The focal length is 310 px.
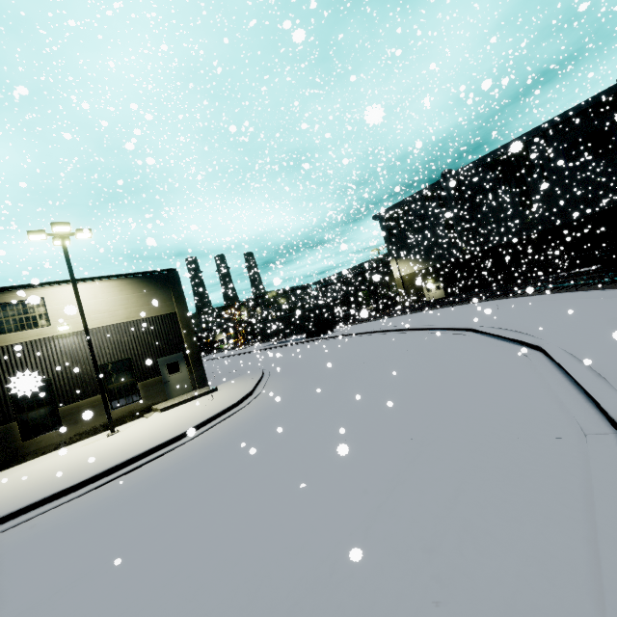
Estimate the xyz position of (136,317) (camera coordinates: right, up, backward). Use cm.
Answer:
(-989, -53, -1773)

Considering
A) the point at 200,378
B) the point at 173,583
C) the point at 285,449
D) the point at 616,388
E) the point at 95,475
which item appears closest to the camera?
the point at 173,583

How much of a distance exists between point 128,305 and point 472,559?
18.9 meters

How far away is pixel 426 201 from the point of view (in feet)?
145

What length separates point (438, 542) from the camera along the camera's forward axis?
369 centimetres

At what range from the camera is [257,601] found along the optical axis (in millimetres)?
3553

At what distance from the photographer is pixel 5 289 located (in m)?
14.5

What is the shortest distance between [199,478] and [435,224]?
4510 centimetres

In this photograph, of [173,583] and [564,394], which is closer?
[173,583]

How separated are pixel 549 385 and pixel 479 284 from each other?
38.5m

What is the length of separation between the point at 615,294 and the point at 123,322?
2505 centimetres

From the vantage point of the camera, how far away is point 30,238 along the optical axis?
46.8 feet

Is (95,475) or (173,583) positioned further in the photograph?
(95,475)

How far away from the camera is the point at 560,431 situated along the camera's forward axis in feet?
17.2

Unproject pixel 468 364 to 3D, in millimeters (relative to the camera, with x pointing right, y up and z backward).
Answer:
(5378, -1901, -10398)

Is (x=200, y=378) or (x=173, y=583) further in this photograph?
(x=200, y=378)

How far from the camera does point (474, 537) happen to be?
3619 mm

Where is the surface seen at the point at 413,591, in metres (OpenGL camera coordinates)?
(1.08, -2.91, -3.18)

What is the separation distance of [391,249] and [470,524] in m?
48.7

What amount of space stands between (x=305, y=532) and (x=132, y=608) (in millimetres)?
2336

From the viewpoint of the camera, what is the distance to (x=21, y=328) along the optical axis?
1479 cm

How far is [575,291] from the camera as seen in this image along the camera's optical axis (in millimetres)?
18625

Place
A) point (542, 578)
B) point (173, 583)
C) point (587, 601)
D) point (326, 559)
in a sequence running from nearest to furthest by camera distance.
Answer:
1. point (587, 601)
2. point (542, 578)
3. point (326, 559)
4. point (173, 583)
